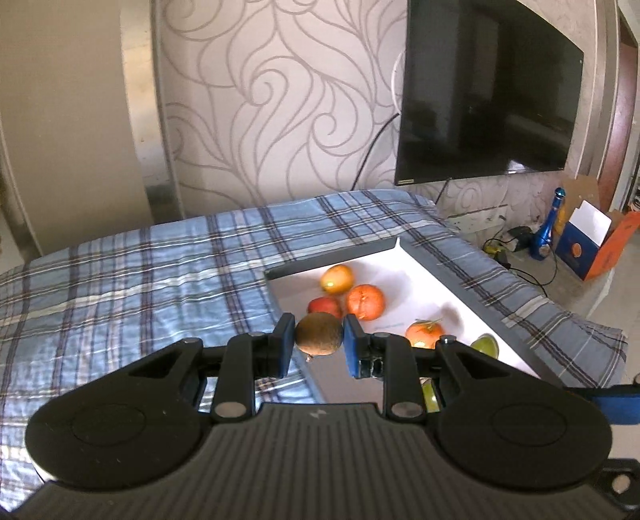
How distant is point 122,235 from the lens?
1.242 ft

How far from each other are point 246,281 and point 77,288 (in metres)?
0.25

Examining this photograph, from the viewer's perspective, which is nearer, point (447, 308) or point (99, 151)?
point (447, 308)

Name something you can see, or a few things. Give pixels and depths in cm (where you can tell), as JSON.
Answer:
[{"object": "wall-mounted television", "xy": [488, 100], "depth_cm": 59.0}, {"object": "brown fruit", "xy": [319, 338], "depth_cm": 13.5}, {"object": "bed", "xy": [140, 280], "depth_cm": 34.2}, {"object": "cardboard box", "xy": [592, 244]}]

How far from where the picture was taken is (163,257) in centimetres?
37.7

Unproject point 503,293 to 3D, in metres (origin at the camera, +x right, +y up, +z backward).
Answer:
(0.235, -0.053, -0.329)

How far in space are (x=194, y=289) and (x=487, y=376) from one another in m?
0.33

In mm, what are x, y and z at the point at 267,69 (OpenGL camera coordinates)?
(-96, 336, -473)

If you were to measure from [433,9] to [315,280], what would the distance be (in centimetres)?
56.3

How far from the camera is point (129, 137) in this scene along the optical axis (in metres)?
0.40

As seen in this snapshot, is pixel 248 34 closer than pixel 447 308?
No

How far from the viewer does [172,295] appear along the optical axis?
325 millimetres

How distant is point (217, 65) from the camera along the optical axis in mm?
434

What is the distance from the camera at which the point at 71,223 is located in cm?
42.1

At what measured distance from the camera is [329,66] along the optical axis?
51.0 cm

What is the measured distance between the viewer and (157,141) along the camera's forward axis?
1.365ft

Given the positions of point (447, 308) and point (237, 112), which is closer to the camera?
point (447, 308)

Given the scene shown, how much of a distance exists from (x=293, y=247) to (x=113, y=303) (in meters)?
0.26
